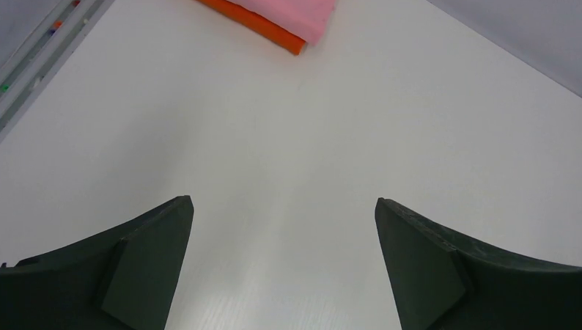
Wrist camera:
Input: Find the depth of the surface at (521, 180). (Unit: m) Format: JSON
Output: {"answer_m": 0.53}
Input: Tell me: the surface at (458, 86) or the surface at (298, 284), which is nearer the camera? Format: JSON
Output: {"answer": "surface at (298, 284)"}
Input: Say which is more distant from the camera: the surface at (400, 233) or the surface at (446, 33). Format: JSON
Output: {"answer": "surface at (446, 33)"}
